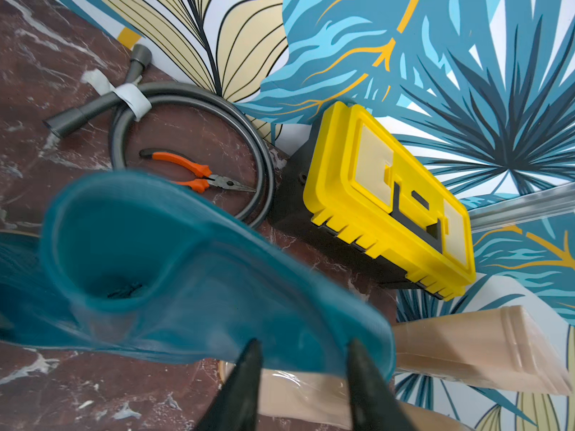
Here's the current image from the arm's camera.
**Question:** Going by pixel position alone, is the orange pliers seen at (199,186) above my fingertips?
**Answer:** yes

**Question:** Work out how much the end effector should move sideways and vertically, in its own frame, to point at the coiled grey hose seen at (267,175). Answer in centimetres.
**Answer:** 6.7 to the left; 5.0 down

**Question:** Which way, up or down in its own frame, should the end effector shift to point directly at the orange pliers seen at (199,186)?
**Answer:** down

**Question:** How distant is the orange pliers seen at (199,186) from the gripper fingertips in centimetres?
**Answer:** 30.3

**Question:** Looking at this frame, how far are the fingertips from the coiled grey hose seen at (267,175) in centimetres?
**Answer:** 35.9

